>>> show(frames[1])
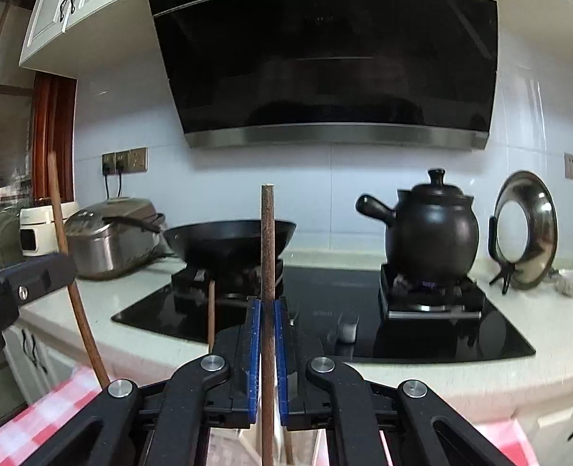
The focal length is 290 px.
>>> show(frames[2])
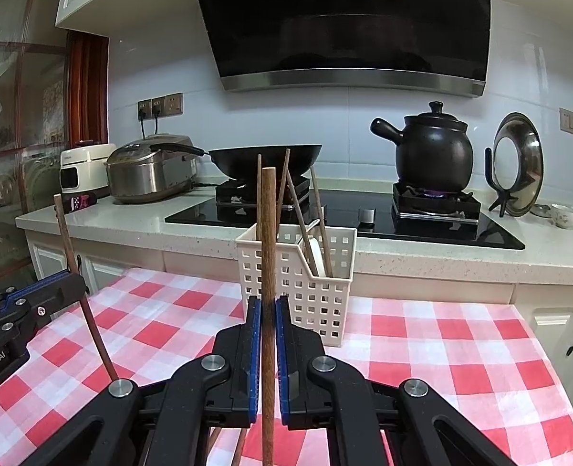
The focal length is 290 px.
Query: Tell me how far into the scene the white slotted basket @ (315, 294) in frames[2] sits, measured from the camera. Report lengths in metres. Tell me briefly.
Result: Around 0.361 m.
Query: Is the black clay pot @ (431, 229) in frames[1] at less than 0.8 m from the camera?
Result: Yes.
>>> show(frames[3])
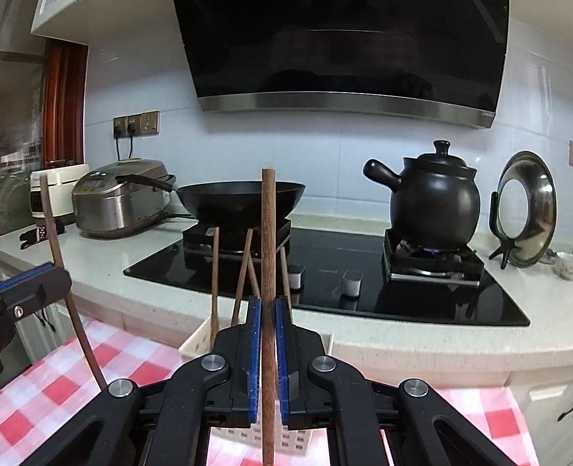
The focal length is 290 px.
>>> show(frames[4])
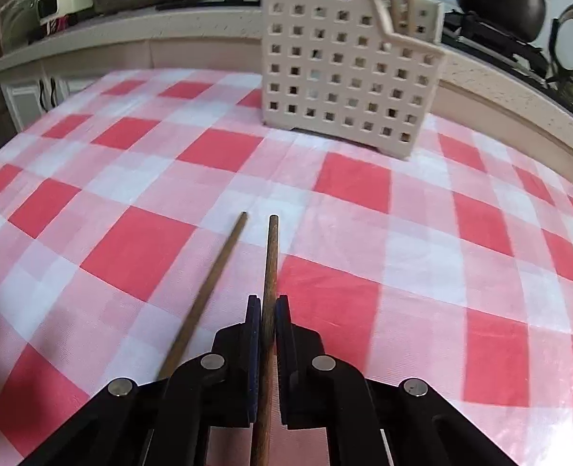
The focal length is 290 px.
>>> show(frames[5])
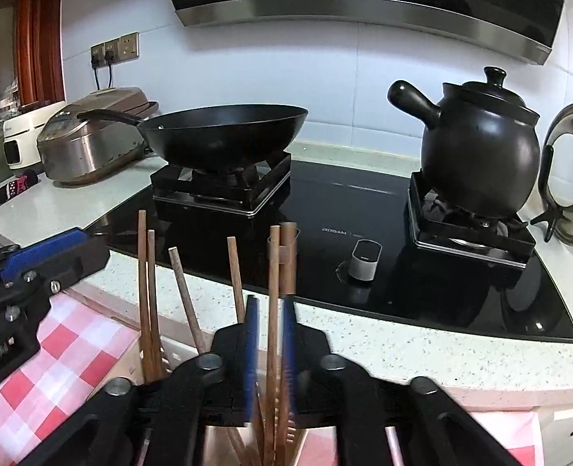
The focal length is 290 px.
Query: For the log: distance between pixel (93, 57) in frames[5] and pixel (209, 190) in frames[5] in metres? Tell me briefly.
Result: Straight line: 0.868 m.
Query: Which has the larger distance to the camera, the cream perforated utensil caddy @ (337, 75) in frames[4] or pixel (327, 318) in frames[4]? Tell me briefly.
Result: Probably the cream perforated utensil caddy @ (337, 75) in frames[4].
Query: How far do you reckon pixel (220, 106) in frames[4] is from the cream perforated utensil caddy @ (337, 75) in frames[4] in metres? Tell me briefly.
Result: About 0.138 m, straight-line.
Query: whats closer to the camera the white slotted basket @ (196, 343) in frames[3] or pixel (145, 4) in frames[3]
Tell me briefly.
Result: Pretty sure it's the white slotted basket @ (196, 343) in frames[3].
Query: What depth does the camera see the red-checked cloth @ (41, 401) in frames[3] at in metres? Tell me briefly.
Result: 0.278 m from the camera.
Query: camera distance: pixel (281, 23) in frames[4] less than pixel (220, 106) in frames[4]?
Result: Yes.
